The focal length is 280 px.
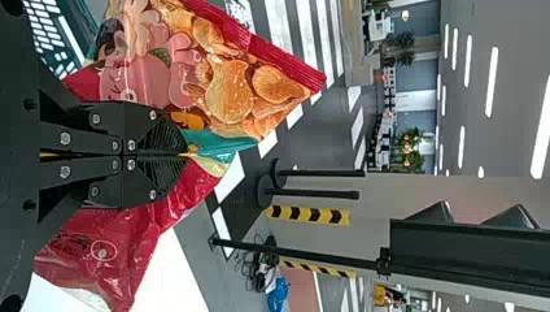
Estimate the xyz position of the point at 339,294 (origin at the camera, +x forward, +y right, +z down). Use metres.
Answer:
(5.494, 1.257, 2.742)

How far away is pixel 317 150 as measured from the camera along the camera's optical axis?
4244 millimetres

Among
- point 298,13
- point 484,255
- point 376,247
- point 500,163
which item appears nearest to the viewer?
point 484,255

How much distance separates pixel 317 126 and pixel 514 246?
3099 mm

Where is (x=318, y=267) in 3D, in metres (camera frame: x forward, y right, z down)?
(2.728, 0.421, 1.093)

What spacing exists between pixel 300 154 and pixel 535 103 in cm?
291.7

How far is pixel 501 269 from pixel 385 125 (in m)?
10.492

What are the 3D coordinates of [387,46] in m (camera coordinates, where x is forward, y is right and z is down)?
(12.536, 5.016, -4.860)

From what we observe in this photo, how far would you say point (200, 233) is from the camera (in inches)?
74.58

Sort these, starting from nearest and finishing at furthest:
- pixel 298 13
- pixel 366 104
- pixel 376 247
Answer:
pixel 376 247, pixel 298 13, pixel 366 104

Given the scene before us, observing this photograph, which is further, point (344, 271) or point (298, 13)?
point (298, 13)

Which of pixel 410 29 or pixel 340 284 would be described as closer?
pixel 340 284

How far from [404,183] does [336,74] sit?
323.5cm

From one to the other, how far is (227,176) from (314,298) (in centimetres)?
288.4

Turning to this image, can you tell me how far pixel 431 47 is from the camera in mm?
12075

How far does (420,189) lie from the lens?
2.549m

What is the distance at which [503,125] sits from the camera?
14.591 feet

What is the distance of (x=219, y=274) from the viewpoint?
2.072 meters

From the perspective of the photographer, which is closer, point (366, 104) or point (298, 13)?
point (298, 13)

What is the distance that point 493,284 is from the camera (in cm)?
128.1

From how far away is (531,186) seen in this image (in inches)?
90.22

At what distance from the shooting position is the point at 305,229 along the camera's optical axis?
262.2 cm

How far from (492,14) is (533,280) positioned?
222.75 inches
